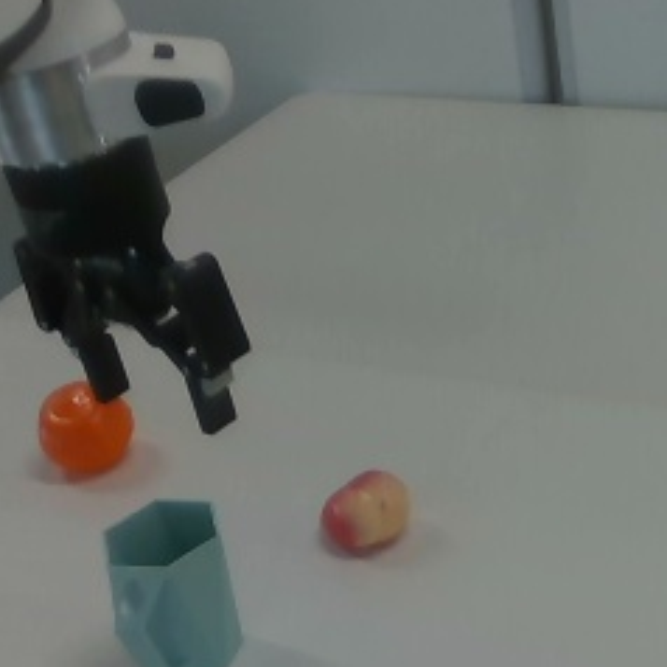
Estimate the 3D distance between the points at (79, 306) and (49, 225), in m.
0.072
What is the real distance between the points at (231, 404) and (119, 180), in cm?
13.7
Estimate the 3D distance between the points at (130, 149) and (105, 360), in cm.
15.3
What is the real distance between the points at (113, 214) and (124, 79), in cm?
7.1
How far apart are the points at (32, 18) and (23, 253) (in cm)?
20.0
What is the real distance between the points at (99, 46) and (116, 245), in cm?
10.2
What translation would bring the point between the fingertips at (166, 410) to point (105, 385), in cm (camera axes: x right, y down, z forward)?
-3.9, -1.5, 1.7
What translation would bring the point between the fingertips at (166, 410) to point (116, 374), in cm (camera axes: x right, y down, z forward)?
-3.4, -2.2, 2.1
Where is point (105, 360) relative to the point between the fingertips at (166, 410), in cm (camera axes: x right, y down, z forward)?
-3.8, -3.0, 1.3
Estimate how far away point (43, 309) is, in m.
0.966
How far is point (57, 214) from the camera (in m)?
0.863
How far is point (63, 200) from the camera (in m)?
0.858
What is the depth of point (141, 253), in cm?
88.4
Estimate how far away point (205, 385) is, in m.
0.914
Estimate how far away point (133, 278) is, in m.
0.893
